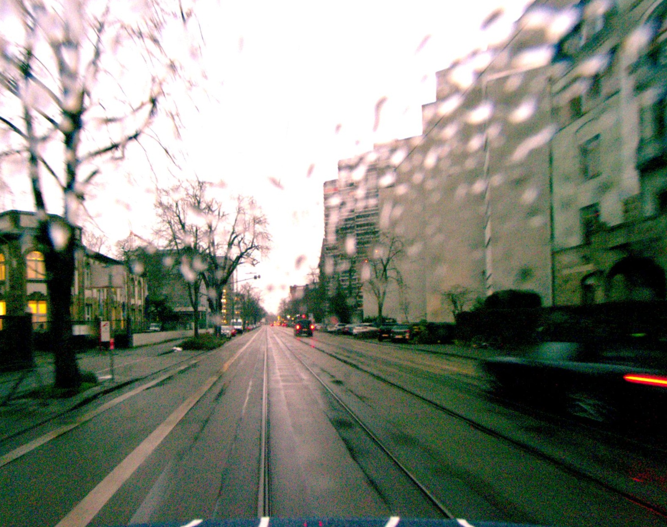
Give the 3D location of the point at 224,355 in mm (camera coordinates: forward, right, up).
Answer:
(20021, -6103, -5014)

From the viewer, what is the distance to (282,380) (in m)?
10.6

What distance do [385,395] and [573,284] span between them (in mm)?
19741

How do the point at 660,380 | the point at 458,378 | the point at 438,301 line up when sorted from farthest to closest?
the point at 438,301
the point at 458,378
the point at 660,380

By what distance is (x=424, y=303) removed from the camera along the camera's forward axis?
5263 cm

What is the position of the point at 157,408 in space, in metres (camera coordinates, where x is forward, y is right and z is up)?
(7.12, -3.67, -2.98)

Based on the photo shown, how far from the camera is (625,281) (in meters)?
21.1

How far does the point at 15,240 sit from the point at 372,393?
88.9 feet

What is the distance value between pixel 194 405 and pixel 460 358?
13310 millimetres

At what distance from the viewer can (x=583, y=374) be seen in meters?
6.45

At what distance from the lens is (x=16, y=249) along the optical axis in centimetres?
2317

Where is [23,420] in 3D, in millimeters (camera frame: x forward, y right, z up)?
(6096, -5941, -2935)

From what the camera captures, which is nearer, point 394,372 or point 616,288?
point 394,372

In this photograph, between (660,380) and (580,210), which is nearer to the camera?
(660,380)

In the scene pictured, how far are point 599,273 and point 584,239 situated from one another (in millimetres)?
4625

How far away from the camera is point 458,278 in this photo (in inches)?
1555

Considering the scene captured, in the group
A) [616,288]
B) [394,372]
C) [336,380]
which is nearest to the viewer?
[336,380]

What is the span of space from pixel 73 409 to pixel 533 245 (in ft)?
104

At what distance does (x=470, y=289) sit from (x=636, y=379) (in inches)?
1362

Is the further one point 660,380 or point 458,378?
point 458,378

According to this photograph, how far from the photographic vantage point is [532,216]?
105ft

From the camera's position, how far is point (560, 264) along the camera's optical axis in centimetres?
2523

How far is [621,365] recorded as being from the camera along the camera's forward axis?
5.79m
